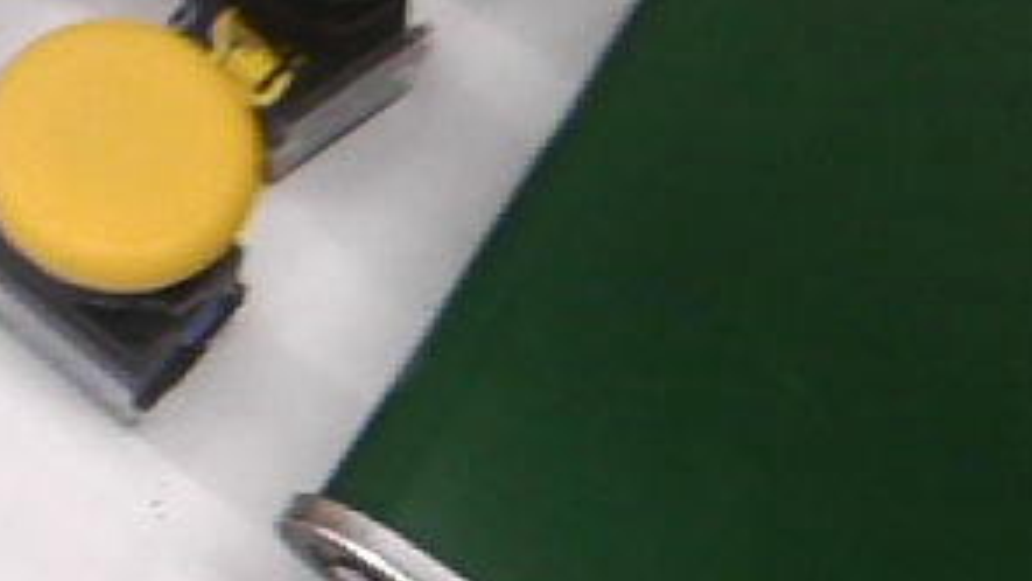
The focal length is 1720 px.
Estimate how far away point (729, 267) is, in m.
0.24
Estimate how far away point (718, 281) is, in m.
0.24
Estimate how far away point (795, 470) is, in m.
0.24
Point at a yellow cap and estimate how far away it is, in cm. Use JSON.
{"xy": [120, 148], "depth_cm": 23.2}
